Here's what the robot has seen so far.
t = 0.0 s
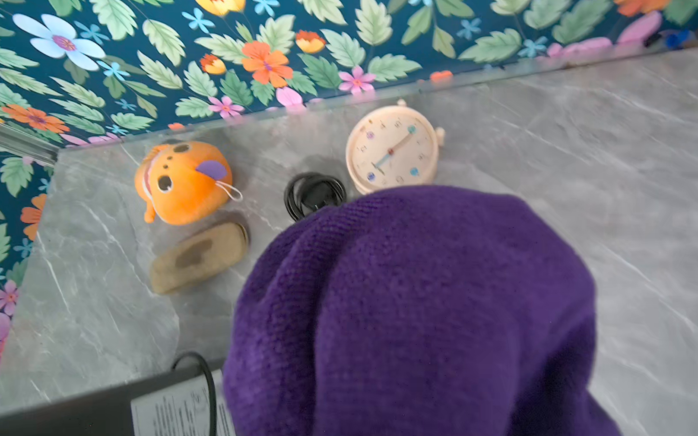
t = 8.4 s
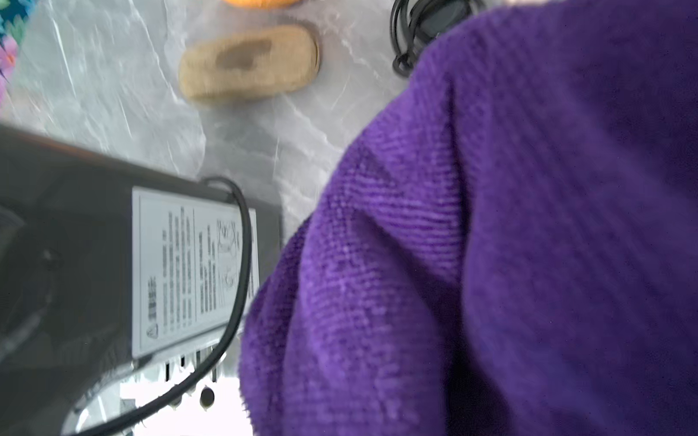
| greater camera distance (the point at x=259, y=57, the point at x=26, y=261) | the point at x=259, y=57 |
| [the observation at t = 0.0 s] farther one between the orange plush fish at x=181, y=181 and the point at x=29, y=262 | the point at x=29, y=262 |
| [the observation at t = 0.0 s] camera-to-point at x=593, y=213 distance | 340 millimetres |
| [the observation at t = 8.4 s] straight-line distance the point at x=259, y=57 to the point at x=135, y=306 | 251 millimetres |
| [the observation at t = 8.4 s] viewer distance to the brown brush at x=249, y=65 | 306 millimetres |
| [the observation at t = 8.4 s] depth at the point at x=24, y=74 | 461 millimetres |
